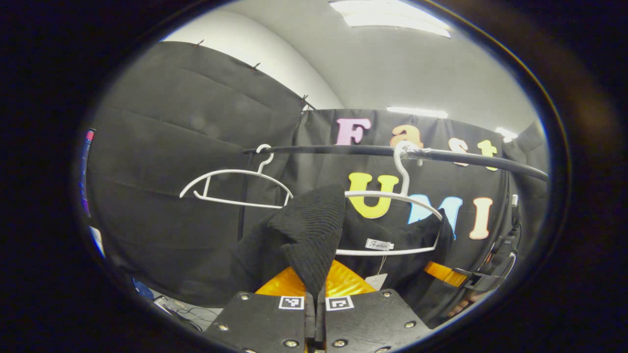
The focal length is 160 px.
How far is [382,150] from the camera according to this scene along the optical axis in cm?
24.3

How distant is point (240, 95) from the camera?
831mm

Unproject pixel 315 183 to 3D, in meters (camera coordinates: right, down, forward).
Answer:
(0.014, 0.042, 1.119)

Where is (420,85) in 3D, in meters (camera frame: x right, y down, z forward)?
(1.666, -1.644, 1.581)

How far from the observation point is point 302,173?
1121 millimetres

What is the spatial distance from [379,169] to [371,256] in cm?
88.2

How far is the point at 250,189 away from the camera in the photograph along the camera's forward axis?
0.975m

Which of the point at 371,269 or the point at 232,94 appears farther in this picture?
the point at 232,94

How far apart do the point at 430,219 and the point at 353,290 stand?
0.850ft

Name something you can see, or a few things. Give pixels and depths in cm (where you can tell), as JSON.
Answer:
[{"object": "black rail", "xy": [343, 149], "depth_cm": 28.5}, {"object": "black ribbed garment", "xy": [309, 230], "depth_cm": 11.4}, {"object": "white hanger", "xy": [392, 196]}]

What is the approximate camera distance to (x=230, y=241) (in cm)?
84.5

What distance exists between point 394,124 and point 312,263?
123.4cm

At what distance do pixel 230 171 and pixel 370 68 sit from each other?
255.3 cm

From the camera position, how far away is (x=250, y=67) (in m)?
0.826

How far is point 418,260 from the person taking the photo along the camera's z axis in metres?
0.214

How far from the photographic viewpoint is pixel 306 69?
186.3cm

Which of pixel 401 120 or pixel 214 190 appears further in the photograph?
pixel 401 120
